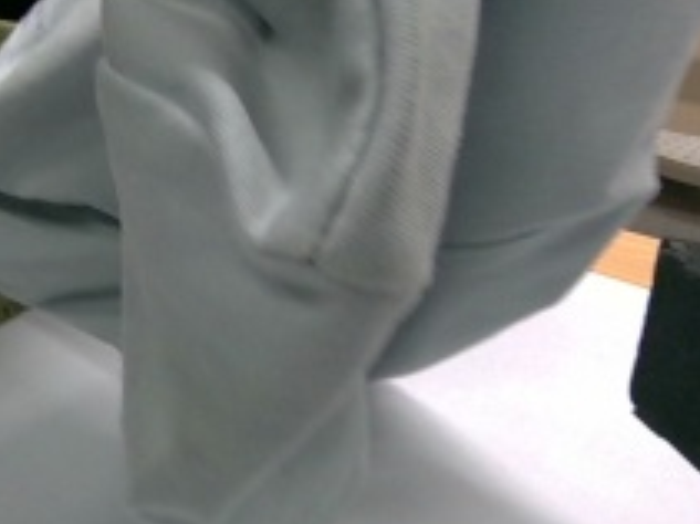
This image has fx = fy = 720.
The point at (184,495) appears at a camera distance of 0.15m.
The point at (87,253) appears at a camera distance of 0.22m.
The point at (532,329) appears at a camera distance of 0.36m.
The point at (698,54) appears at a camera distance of 1.36m.
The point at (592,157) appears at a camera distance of 0.18m.
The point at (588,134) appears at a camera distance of 0.18m.
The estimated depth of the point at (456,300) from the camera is 0.22m.
